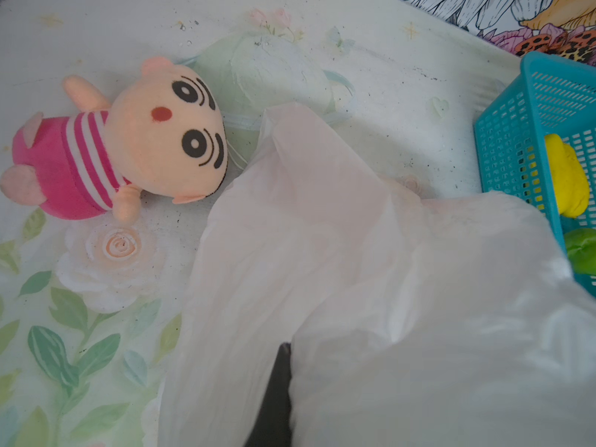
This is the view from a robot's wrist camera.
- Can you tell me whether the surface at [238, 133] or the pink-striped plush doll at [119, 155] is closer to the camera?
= pink-striped plush doll at [119, 155]
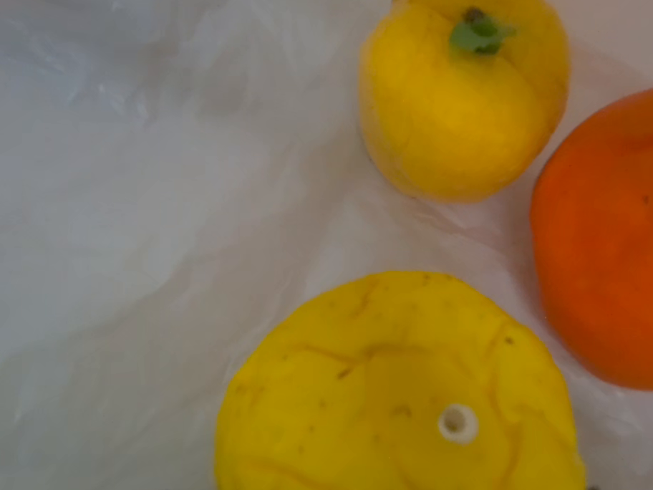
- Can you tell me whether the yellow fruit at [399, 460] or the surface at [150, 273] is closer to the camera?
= yellow fruit at [399, 460]
